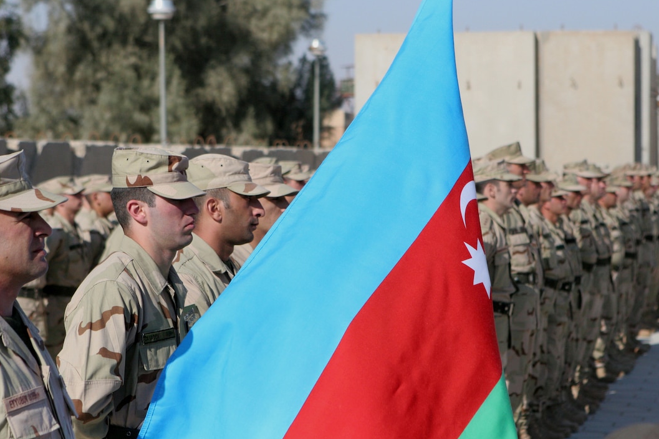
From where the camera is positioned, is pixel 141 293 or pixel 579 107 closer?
pixel 141 293

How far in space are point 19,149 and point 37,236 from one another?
5294 millimetres

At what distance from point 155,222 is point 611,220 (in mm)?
9017

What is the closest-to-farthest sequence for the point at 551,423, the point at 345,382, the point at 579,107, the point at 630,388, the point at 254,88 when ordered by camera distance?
1. the point at 345,382
2. the point at 551,423
3. the point at 630,388
4. the point at 579,107
5. the point at 254,88

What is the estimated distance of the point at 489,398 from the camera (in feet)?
8.05

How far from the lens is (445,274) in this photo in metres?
2.57

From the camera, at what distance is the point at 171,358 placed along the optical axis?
2.56 metres

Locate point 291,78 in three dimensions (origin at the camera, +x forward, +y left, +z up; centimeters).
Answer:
(3249, 142, 529)

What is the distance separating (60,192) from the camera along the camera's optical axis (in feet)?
23.4

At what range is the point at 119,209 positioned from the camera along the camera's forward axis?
3.12 metres

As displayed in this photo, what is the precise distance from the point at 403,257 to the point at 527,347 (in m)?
4.49

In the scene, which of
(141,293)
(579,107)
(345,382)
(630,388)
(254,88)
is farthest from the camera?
(254,88)

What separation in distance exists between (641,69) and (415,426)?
2471 centimetres

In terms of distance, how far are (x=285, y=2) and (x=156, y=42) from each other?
192 inches

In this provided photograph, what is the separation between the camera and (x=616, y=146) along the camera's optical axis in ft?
80.3

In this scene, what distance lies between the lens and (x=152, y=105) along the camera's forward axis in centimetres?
2918

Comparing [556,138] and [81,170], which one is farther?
[556,138]

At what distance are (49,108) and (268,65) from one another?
7.88 m

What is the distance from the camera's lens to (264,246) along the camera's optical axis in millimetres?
2628

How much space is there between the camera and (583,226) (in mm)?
9491

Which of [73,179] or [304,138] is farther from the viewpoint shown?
[304,138]

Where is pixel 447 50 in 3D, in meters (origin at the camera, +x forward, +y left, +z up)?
(2.75, -0.38, 0.54)

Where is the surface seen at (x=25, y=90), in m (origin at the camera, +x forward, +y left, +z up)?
(30.38, 10.62, 4.50)
